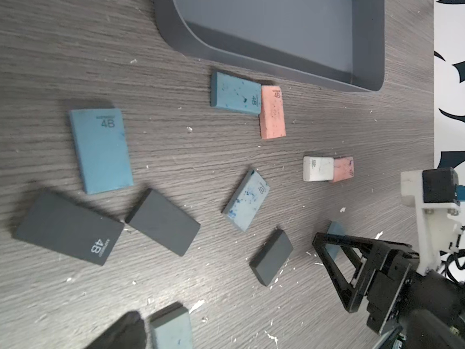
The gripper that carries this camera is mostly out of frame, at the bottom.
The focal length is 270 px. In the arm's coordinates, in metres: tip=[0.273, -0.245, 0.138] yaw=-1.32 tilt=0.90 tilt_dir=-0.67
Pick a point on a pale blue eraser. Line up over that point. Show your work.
Pale blue eraser: at (172, 345)
Going straight down, the gripper lands at: (139, 258)
Gap right in the picture ≈ 0.020 m
Gap up in the picture ≈ -0.058 m
Picture right, in the arm's axes = (cos(yaw), sin(yaw)) = (cos(-1.32), sin(-1.32)) = (0.248, -0.969)
Picture up, in the arm's axes = (-sin(yaw), cos(yaw)) = (0.969, 0.248)
Move = gap right * picture right + gap up * picture up = 0.020 * (0.248, -0.969) + (-0.058) * (0.969, 0.248) = (-0.051, -0.034) m
New position = tip + move = (0.273, -0.245) + (-0.051, -0.034) = (0.222, -0.279) m
Length of the move = sqrt((-0.051)^2 + (-0.034)^2) = 0.061 m
Lined up already (within 0.02 m)? 0.061 >= 0.02, so no
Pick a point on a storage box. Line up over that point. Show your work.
Storage box: at (266, 13)
Going straight down, the gripper lands at: (139, 258)
Gap right in the picture ≈ 0.106 m
Gap up in the picture ≈ 0.191 m
Picture right, in the arm's axes = (cos(yaw), sin(yaw)) = (cos(-1.32), sin(-1.32)) = (0.248, -0.969)
Picture up, in the arm's axes = (-sin(yaw), cos(yaw)) = (0.969, 0.248)
Move = gap right * picture right + gap up * picture up = 0.106 * (0.248, -0.969) + 0.191 * (0.969, 0.248) = (0.211, -0.055) m
New position = tip + move = (0.273, -0.245) + (0.211, -0.055) = (0.484, -0.300) m
Length of the move = sqrt(0.211^2 + (-0.055)^2) = 0.218 m
Lined up already (within 0.02 m)? 0.218 >= 0.02, so no
